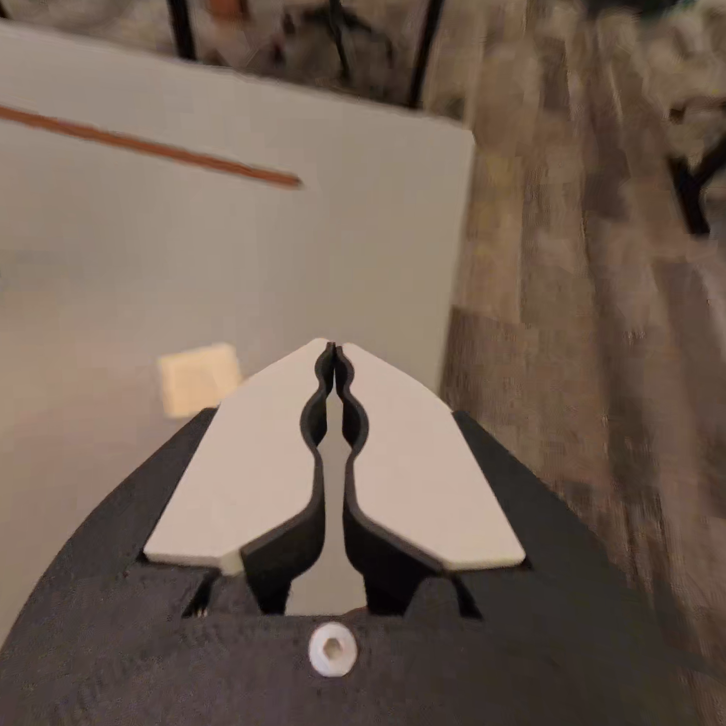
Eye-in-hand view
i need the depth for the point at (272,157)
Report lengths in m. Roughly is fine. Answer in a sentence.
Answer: The depth of the point at (272,157) is 0.39 m.
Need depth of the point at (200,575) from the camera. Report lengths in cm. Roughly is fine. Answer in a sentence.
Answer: In this image, the depth of the point at (200,575) is roughly 6 cm.
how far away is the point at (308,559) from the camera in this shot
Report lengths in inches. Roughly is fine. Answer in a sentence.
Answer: From where the picture was taken, the point at (308,559) is about 3 in away.
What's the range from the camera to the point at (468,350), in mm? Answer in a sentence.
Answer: The camera sees the point at (468,350) at a depth of 1241 mm.
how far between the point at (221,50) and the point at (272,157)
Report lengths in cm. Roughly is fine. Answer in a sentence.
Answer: In the real scene, the point at (221,50) and the point at (272,157) are separated by 233 cm, point to point.
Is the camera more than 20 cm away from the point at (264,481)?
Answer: No
